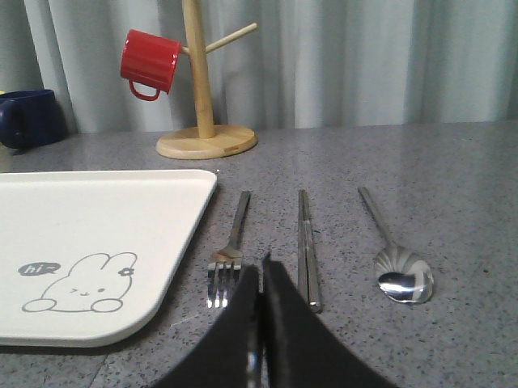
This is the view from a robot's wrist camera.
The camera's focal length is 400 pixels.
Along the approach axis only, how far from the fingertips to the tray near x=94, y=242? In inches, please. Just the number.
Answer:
8.1
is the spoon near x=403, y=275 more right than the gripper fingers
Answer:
Yes.
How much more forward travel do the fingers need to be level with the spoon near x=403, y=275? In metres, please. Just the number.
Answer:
0.134
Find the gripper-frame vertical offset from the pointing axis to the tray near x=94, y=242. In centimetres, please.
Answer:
9.6 down
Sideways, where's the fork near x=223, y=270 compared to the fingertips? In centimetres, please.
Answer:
2.6 left
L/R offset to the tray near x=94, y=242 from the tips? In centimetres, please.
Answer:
14.4 left
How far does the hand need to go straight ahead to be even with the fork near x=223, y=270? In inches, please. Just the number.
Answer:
5.2
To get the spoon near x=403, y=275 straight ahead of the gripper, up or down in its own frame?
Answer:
down
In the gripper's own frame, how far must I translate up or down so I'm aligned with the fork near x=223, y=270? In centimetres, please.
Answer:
7.7 down
